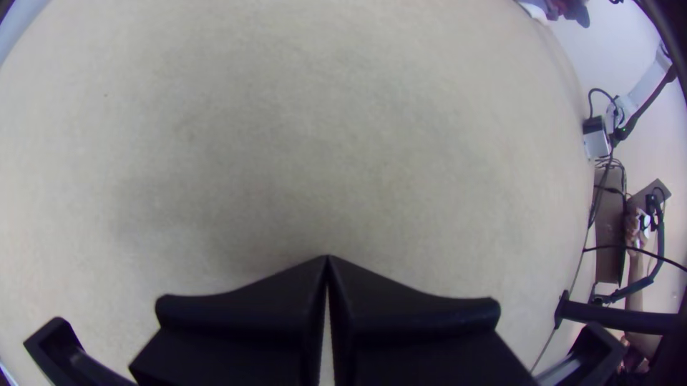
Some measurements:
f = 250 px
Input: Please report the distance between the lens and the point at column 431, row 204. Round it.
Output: It's 14 cm away.
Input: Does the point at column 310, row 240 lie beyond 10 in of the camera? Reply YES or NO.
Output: NO.
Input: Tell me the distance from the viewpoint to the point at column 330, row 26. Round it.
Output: 13 cm.
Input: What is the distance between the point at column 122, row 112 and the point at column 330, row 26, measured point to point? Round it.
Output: Around 13 cm, point to point.
